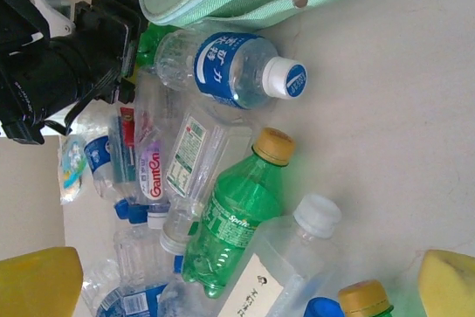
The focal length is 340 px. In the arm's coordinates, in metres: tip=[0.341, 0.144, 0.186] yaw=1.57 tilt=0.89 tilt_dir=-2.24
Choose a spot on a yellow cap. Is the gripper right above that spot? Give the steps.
Yellow cap: pixel (275, 147)
Where the gripper would land: (437, 203)
Gap right in the picture ≈ -0.100 m
Gap up in the picture ≈ 0.037 m
Picture right, in the arm's axes = (cos(yaw), sin(yaw)) = (cos(1.57), sin(1.57)) = (0.001, 1.000)
Picture up, in the arm's axes = (-sin(yaw), cos(yaw)) = (-1.000, 0.001)
Move = gap right · picture right + gap up · picture up = -0.100 · (0.001, 1.000) + 0.037 · (-1.000, 0.001) = (-0.037, -0.100) m
Goal = tip + move = (0.341, 0.144) + (-0.037, -0.100) = (0.304, 0.044) m
Length of the move = √((-0.037)² + (-0.100)²) = 0.107 m
Lined up (within 0.02 m)? 0.107 ≥ 0.02, so no
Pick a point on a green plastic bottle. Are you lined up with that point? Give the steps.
Green plastic bottle: pixel (245, 198)
Where the gripper would land: (437, 203)
Gap right in the picture ≈ -0.122 m
Gap up in the picture ≈ -0.003 m
Picture right, in the arm's axes = (cos(yaw), sin(yaw)) = (cos(1.57), sin(1.57)) = (0.001, 1.000)
Picture up, in the arm's axes = (-sin(yaw), cos(yaw)) = (-1.000, 0.001)
Move = gap right · picture right + gap up · picture up = -0.122 · (0.001, 1.000) + (-0.003) · (-1.000, 0.001) = (0.003, -0.122) m
Goal = tip + move = (0.341, 0.144) + (0.003, -0.122) = (0.344, 0.022) m
Length of the move = √(0.003² + (-0.122)²) = 0.122 m
Lined up (within 0.02 m)? 0.122 ≥ 0.02, so no
